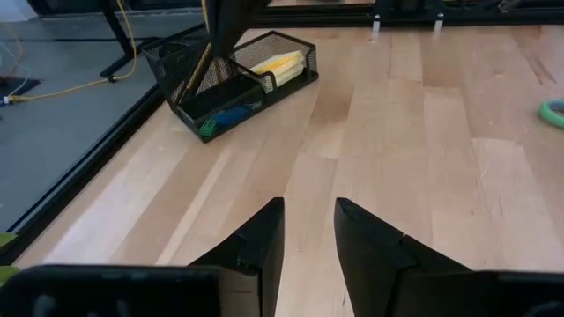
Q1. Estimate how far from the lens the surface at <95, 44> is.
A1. The surface at <95, 44> sits about 304.1 cm away.

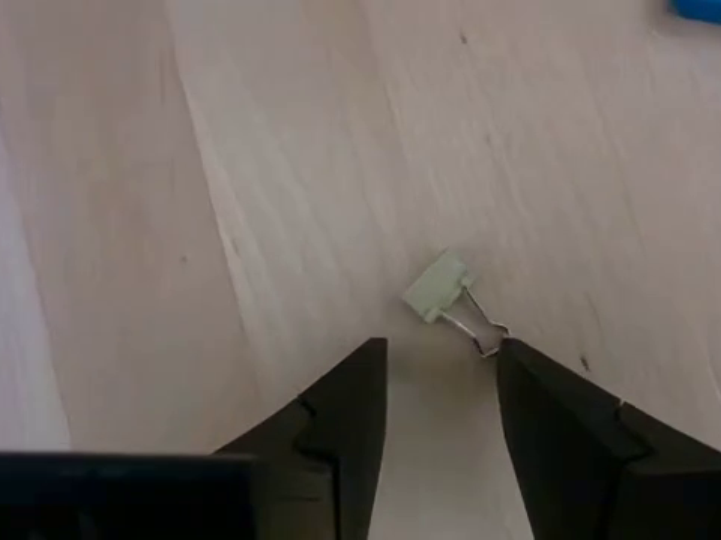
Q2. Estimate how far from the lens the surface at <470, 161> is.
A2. The surface at <470, 161> sits about 11.2 cm away.

